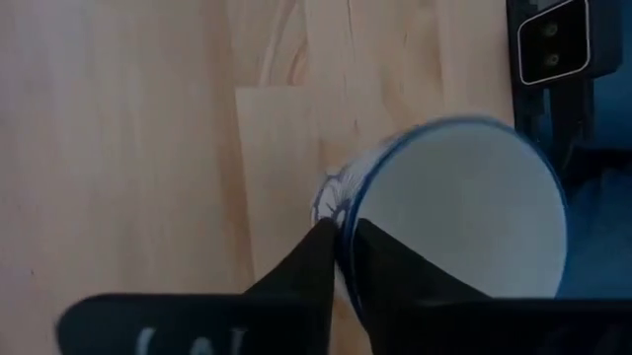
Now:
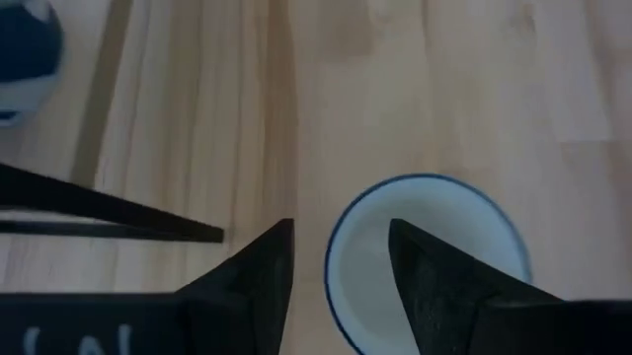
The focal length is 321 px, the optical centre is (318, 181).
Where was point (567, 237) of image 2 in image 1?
[135, 82]
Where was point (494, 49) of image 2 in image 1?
out of view
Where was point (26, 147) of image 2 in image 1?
out of view
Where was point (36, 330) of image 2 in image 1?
on the gripper
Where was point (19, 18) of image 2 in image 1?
out of view
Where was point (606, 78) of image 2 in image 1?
out of view
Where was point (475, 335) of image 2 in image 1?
on the gripper
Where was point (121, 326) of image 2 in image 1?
on the gripper
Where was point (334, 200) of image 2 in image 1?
out of view
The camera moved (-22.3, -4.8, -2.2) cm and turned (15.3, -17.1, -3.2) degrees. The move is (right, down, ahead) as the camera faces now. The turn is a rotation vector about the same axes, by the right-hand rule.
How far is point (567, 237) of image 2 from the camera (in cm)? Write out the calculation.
Match in image 1: (135, 82)
Lens distortion: small
Without the rotation = (135, 82) rotated by (-15.3, 17.1, 3.2) degrees = (254, 171)
Shift in x = 254 - 567 = -313 px
Pixels from centre = 254 - 318 = -64 px
Depth = (focal length * move right - pixels from centre * move ahead) / shift = (321 * (-22.3) - (-64) * (-2.2)) / (-313) = (-7158.3 - 140.8) / (-313) = -7299.1 / (-313) = 23.3 cm
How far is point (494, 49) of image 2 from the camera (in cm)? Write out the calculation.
Match in image 1: out of view, so can't triangulate
Depth by eye ≈ 26.9 cm
